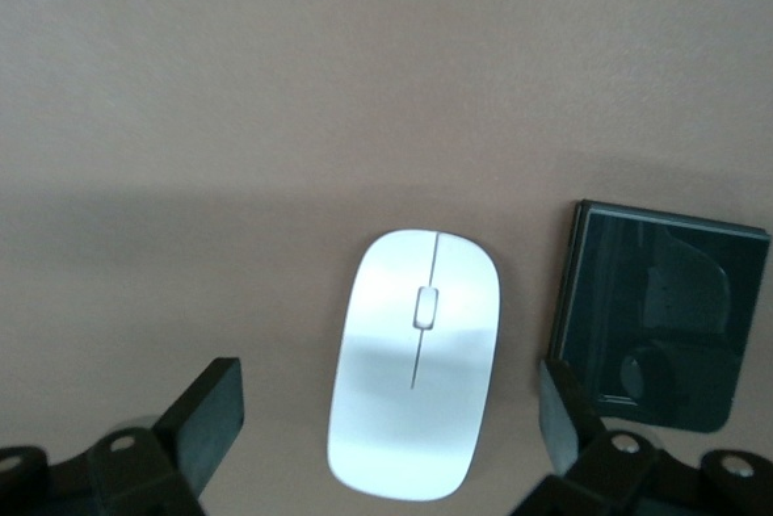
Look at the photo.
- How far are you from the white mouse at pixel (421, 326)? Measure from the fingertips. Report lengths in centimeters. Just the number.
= 2.8
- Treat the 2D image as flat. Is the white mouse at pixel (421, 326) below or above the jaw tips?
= above
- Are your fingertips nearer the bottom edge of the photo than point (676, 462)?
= no
